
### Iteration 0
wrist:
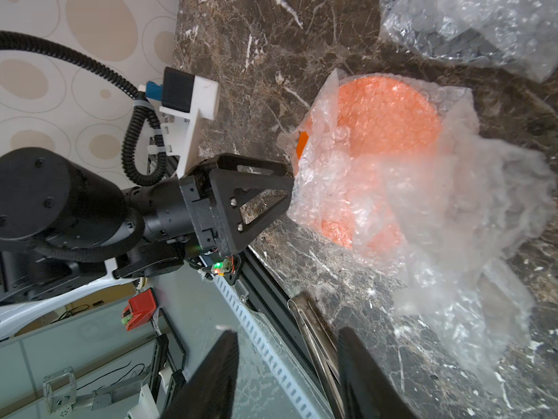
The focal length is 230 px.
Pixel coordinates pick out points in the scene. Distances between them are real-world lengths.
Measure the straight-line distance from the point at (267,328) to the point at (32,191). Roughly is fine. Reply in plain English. The point at (267,328) and the point at (32,191) sit about 32 cm from each other.

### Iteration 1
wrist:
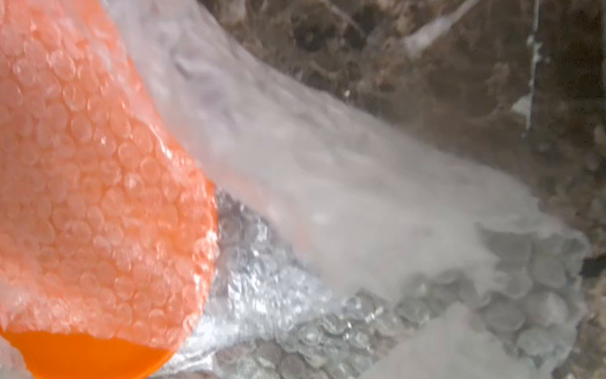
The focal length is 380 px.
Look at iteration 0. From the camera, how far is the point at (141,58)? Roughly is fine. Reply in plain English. The point at (141,58) has a depth from the camera of 49 cm.
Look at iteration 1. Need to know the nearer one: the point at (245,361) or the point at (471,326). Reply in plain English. Depth-wise, of the point at (245,361) and the point at (471,326), the nearer is the point at (471,326).

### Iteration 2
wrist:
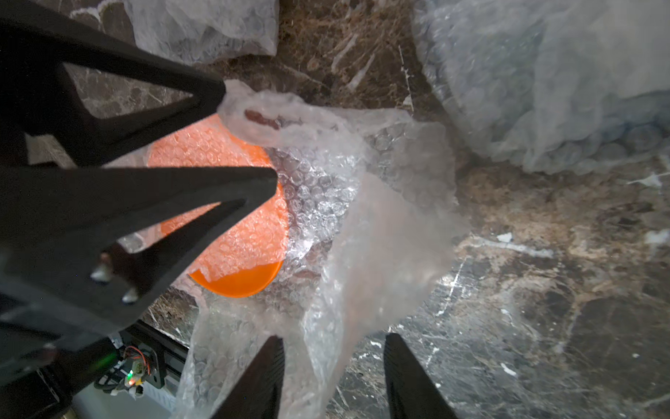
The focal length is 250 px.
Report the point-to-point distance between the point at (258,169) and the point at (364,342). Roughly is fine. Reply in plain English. The real-world distance between the point at (258,169) and the point at (364,342) is approximately 16 cm.
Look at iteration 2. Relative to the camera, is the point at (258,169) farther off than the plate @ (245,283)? no

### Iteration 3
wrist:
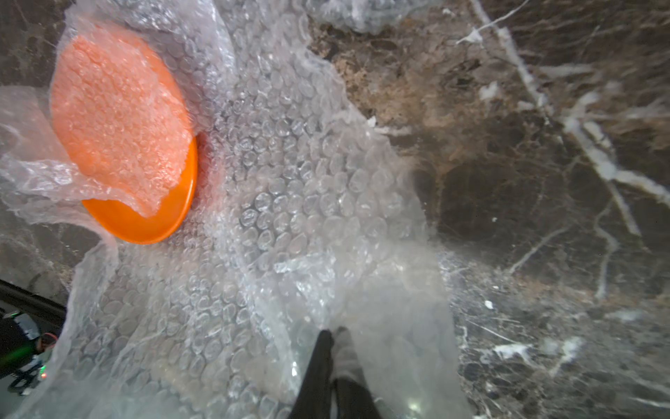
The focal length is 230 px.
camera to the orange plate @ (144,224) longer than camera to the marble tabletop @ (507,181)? yes
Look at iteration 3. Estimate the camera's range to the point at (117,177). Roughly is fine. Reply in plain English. Looking through the camera, the point at (117,177) is about 19 cm away.
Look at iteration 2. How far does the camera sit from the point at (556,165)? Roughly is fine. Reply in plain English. The camera is separated from the point at (556,165) by 11 cm.
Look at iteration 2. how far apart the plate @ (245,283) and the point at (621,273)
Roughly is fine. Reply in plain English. Measured in 3D, the distance from the plate @ (245,283) to the point at (621,273) is 24 cm.
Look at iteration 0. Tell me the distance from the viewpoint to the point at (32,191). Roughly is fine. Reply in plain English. Relative to the camera, the point at (32,191) sits at a depth of 15 cm.
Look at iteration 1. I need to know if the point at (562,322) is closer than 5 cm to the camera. no
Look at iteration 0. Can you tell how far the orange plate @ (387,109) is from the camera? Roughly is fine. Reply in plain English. The distance from the camera to the orange plate @ (387,109) is 19 cm.
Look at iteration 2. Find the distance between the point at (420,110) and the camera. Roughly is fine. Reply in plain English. The distance from the camera to the point at (420,110) is 14 cm.
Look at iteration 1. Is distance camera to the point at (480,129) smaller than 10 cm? no
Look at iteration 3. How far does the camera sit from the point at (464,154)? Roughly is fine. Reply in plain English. The point at (464,154) lies at roughly 13 cm from the camera.
